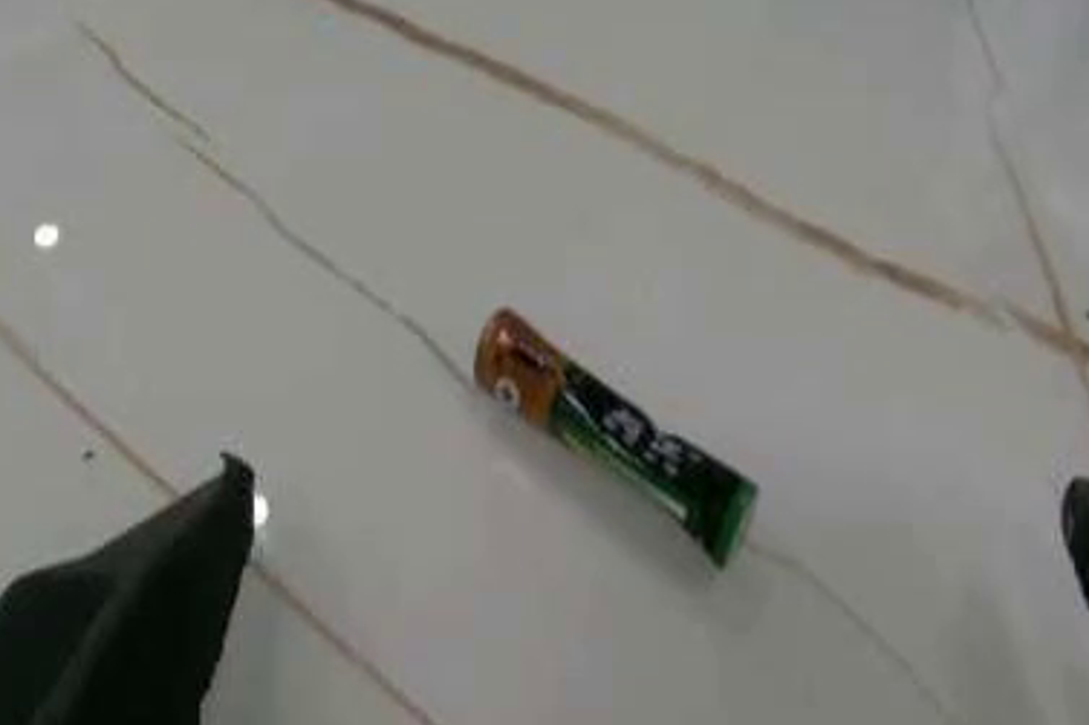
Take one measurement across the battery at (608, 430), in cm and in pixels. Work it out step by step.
Actual size ≈ 4.4 cm
Opposite edges: (480, 335), (744, 531)
Apparent size = sqrt((744 - 480)^2 + (531 - 335)^2) = 329 px
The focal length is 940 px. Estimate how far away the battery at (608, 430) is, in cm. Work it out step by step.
Distance = focal length * actual size / apparent size = 940 * 4.4 / 329 = 12.6 cm
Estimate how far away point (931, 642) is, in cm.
12.5
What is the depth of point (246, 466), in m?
0.121
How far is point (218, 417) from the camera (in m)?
0.138
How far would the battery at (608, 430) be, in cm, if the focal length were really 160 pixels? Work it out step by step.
Distance = focal length * actual size / apparent size = 160 * 4.4 / 329 = 2.1 cm
